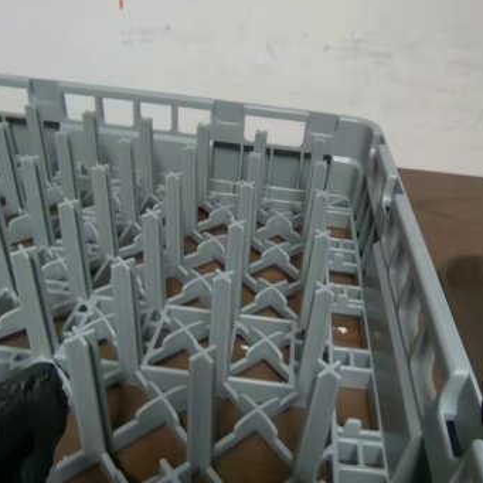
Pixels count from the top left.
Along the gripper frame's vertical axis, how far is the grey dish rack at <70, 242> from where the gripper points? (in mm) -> down by 65 millimetres
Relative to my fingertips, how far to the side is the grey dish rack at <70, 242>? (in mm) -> left by 127 millimetres
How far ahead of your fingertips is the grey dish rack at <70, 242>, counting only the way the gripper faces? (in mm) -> around 188 millimetres
